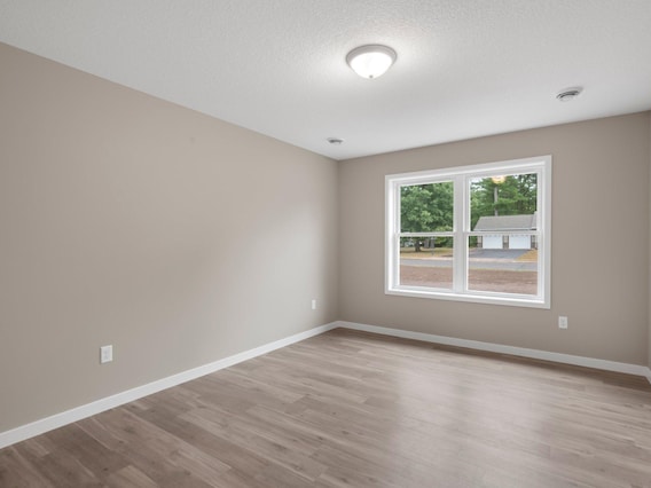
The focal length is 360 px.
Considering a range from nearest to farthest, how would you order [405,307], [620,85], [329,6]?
[329,6]
[620,85]
[405,307]

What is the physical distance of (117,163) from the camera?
287 cm

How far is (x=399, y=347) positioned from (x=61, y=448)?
327cm

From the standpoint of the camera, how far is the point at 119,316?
2872mm

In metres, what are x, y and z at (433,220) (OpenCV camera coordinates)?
(1.44, -0.31, 4.78)

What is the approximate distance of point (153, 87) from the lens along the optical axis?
2941mm

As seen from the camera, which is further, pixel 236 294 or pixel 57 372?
pixel 236 294

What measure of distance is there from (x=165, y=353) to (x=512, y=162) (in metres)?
4.05

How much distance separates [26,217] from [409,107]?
3.05 meters

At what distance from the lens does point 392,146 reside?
4614mm

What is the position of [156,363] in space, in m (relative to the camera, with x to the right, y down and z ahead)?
(-1.45, 1.03, 3.13)

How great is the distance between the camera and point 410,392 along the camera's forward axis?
10.0 ft

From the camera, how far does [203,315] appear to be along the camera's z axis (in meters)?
3.51

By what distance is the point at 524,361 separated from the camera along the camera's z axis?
3804 mm

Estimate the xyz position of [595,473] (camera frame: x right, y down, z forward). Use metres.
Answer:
(1.48, 1.26, 1.97)

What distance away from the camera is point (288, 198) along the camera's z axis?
4518mm

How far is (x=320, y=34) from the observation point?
2.17 metres

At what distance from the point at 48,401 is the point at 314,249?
3.19 metres

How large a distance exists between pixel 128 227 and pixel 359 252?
3117 mm

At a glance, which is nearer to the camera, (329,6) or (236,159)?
(329,6)

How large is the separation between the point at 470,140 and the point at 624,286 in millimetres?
2184

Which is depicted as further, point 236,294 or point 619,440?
point 236,294

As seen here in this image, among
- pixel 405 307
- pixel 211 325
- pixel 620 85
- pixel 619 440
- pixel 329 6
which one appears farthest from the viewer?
pixel 405 307
